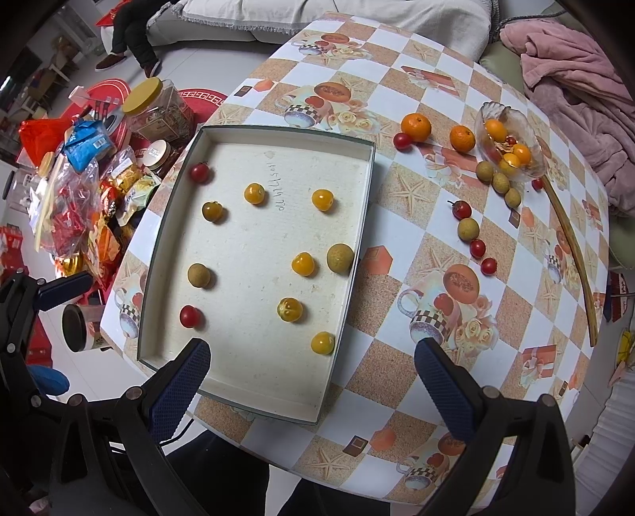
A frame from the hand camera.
<question>Give me the range from the camera to the spot at pixel [263, 428]. Use centimetres.</question>
<answer>22.6 cm</answer>
<question>Estimate the true distance between the spot at pixel [418, 217] and the spot at pixel [451, 120]. Use centimetres.</question>
<answer>17.6 cm</answer>
<question>Do you think the spot at pixel [418, 217] or the spot at pixel [158, 169] is closer to the camera?</question>
<answer>the spot at pixel [418, 217]</answer>
<question>depth of the spot at pixel [268, 447]
Use centimetres.</question>
<answer>22.2 cm</answer>
<question>Who's farther from the camera here, the spot at pixel [451, 120] or the spot at pixel [497, 156]?</question>
<answer>the spot at pixel [451, 120]</answer>
<question>Work out how far the spot at pixel [268, 447] is from the spot at pixel [158, 169]. Use centimetres.</question>
<answer>56.1 cm</answer>
<question>Distance from the spot at pixel [497, 156] to the spot at pixel [263, 428] in centimetres?</question>
<answer>42.5 cm</answer>
